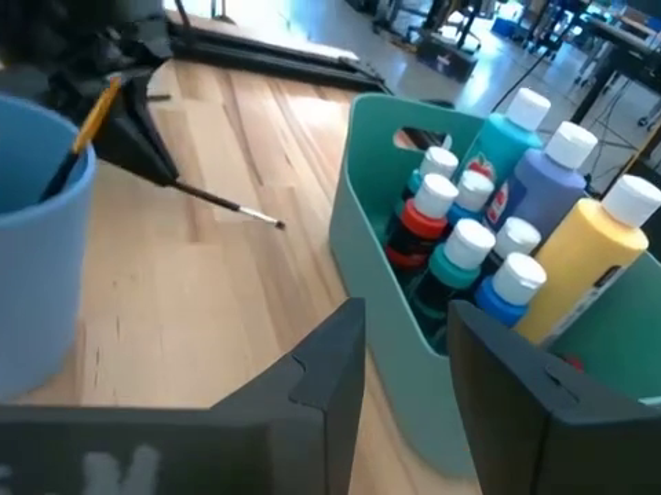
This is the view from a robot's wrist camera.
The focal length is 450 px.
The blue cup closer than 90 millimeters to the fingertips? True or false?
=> false
